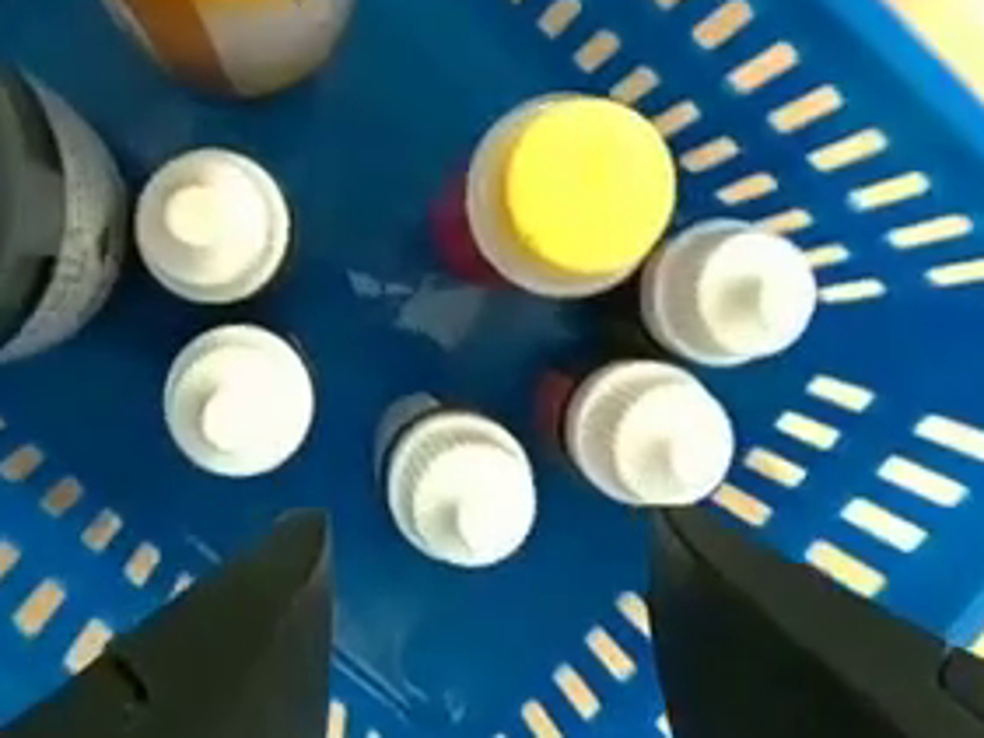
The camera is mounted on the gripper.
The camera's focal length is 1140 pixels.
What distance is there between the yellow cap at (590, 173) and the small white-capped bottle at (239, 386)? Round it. 2in
